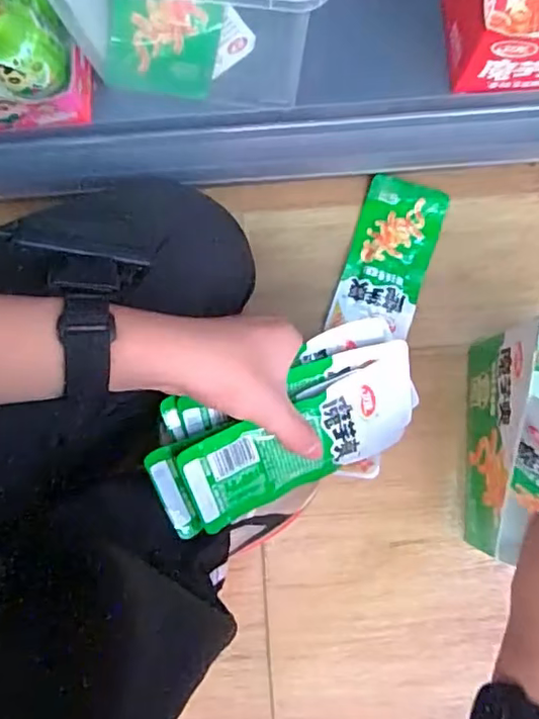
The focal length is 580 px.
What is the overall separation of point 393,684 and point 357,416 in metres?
0.232

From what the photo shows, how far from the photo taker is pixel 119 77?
0.379 m

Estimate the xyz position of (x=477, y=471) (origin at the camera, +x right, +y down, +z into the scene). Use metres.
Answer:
(0.162, 0.087, 0.458)

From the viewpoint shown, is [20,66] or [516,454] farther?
[516,454]

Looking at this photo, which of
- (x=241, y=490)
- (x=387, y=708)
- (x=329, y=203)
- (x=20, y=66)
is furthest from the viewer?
(x=329, y=203)

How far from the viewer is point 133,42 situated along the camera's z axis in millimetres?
374

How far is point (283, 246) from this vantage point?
518mm

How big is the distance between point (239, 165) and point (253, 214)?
0.400 feet

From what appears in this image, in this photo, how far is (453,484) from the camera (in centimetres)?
48.5

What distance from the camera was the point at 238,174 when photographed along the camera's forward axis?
0.407 meters

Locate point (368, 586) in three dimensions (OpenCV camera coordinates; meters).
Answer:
(0.080, 0.182, 0.476)

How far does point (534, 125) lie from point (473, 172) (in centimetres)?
13.9

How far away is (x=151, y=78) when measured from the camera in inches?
14.92

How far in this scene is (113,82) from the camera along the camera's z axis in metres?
0.381

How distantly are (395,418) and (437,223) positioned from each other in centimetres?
20.0

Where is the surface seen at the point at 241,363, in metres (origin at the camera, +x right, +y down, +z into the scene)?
(-0.016, 0.002, 0.320)

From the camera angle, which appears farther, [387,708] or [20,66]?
[387,708]

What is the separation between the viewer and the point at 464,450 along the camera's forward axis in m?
0.488

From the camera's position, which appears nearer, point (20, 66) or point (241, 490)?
point (20, 66)

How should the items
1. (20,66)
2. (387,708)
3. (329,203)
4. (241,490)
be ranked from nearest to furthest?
(20,66) < (241,490) < (387,708) < (329,203)

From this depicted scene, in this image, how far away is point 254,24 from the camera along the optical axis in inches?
14.77

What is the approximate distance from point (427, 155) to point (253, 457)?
238mm

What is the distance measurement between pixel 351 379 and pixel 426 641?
9.36 inches
